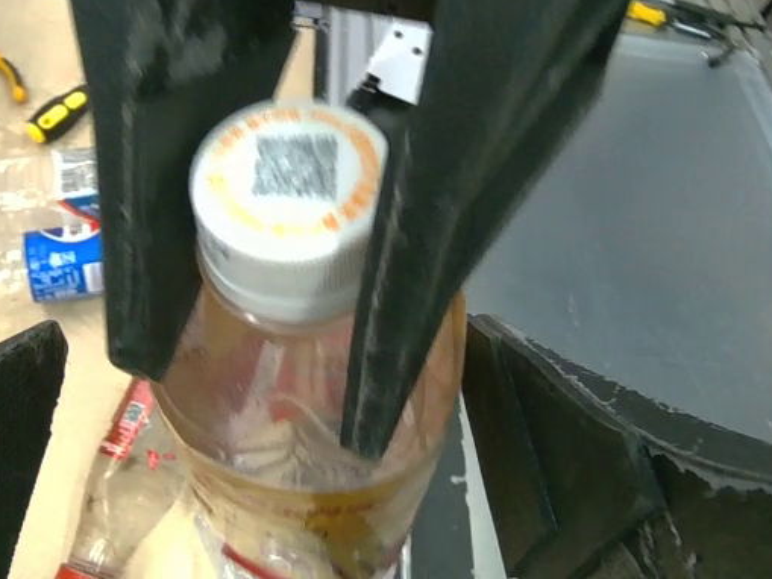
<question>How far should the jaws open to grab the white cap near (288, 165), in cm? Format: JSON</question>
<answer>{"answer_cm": 2.5}</answer>
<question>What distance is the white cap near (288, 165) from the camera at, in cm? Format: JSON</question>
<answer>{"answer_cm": 8.7}</answer>
